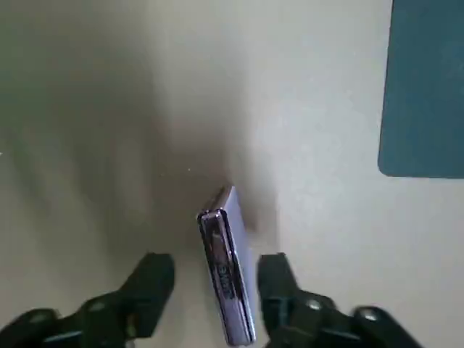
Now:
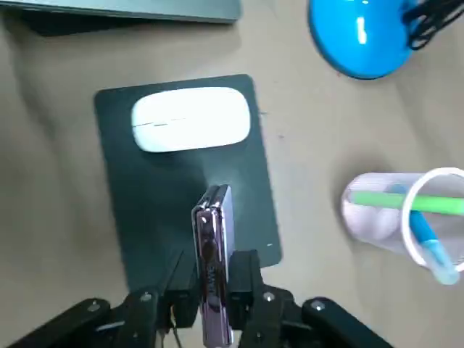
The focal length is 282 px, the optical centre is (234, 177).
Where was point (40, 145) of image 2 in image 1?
out of view
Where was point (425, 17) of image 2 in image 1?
out of view
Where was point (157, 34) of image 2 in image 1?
out of view
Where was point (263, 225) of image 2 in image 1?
out of view
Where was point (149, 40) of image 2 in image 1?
out of view
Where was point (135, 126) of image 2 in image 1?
out of view
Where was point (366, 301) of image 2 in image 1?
out of view
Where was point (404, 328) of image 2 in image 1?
out of view
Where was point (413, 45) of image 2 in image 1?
out of view
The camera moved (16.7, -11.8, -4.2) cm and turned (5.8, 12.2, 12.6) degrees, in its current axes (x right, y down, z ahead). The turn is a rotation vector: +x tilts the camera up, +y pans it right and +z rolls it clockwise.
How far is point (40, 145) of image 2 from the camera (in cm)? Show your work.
In image 1: out of view, so can't triangulate
Depth ~ 26.1 cm
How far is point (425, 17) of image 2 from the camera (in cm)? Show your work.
In image 1: out of view, so can't triangulate
Depth ~ 29.4 cm
